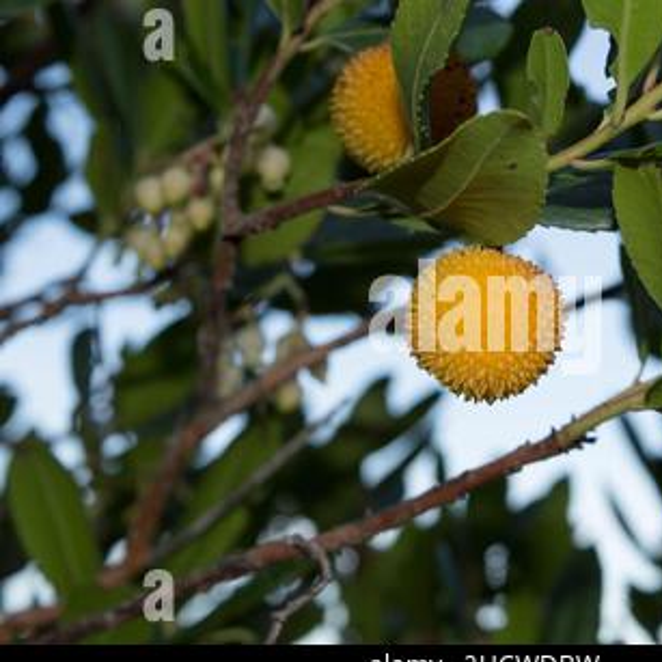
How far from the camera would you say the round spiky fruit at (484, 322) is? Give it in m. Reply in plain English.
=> Looking through the camera, the round spiky fruit at (484, 322) is about 0.344 m away.
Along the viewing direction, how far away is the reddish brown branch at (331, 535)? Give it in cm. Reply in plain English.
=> From the lens, the reddish brown branch at (331, 535) is about 38.4 cm away.
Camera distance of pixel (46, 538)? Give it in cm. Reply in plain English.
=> The estimated depth of pixel (46, 538) from the camera is 46.7 cm.
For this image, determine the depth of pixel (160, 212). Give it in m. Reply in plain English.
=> Pixel (160, 212) sits 0.479 m from the camera.
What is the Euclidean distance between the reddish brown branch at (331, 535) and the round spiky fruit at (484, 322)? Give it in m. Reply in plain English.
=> The segment joining the reddish brown branch at (331, 535) and the round spiky fruit at (484, 322) has a length of 0.057 m.
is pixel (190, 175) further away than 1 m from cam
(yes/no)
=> No
